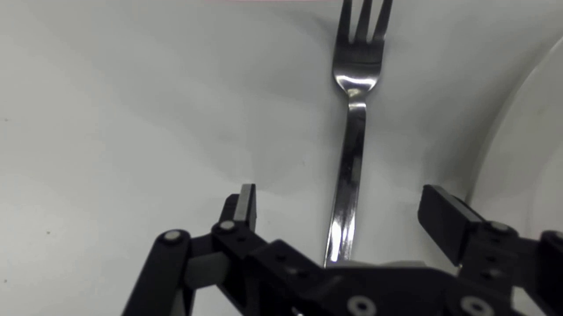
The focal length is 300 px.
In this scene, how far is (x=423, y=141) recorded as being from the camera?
0.543ft

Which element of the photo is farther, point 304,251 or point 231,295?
point 304,251

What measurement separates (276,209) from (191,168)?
54 millimetres

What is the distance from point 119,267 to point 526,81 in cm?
25.2

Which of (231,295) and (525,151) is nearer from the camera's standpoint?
(231,295)

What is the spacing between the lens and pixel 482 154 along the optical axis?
0.166m

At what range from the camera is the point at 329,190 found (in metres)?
0.172

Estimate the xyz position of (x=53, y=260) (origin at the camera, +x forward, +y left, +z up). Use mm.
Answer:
(184, 136, -63)

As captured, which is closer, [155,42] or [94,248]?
[155,42]

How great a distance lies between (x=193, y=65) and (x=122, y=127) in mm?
53

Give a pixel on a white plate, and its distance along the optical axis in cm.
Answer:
(523, 154), 16.4 cm

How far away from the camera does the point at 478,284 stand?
0.080m

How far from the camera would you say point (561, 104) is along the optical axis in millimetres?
159

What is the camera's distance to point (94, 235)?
0.591 ft

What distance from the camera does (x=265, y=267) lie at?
87 millimetres

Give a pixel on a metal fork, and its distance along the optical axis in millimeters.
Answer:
(352, 145), 163 millimeters

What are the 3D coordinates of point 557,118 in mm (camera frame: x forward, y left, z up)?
(159, -148, 21)

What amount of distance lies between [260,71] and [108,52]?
0.081 metres

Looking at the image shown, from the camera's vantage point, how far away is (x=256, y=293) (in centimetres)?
9.5
